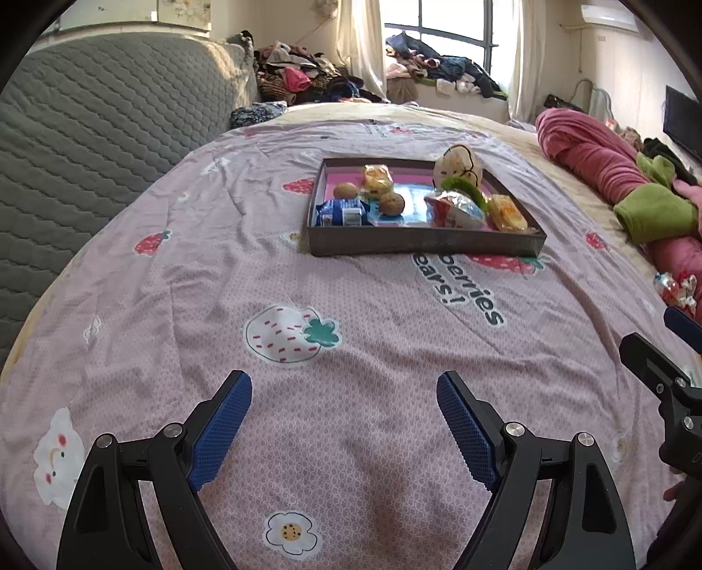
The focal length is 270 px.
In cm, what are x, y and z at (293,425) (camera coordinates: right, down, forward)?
(-3.4, 7.9, 15.7)

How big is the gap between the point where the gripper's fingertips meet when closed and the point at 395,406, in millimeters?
58

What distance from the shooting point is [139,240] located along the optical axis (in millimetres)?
310

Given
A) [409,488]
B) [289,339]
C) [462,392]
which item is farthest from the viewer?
[289,339]

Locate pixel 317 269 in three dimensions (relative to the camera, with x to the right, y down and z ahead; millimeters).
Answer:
(-30, -31, 272)

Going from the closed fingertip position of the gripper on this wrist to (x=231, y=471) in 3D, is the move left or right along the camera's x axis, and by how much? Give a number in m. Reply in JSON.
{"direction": "left", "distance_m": 0.071}

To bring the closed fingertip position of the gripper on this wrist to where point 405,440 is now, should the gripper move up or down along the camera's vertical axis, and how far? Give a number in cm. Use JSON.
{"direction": "down", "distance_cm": 5.1}

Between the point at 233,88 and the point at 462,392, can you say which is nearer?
the point at 462,392

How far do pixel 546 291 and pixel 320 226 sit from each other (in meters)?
0.265

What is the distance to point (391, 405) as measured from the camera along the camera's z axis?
0.166 meters

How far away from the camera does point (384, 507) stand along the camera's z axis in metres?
0.117

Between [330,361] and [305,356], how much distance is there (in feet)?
0.061

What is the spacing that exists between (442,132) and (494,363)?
809mm

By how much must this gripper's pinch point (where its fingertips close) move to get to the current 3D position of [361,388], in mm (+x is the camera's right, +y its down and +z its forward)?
(10, 24, 46)

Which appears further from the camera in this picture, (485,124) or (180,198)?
(485,124)

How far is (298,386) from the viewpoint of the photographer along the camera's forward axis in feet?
0.579

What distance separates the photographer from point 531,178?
478mm

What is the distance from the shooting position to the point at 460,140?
637 mm

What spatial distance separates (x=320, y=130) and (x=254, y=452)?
0.759 metres

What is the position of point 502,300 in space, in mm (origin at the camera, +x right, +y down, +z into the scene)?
(150, -1, 232)

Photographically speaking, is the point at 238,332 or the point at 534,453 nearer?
the point at 534,453

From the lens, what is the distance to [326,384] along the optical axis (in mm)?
179

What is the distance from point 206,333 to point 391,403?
0.512ft

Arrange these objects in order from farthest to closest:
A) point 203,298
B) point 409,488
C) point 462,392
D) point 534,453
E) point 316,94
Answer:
point 316,94 > point 203,298 > point 409,488 > point 462,392 > point 534,453

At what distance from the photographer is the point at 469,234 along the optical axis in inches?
10.85

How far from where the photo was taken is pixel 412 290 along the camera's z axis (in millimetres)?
252

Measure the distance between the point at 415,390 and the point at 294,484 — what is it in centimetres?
10.0
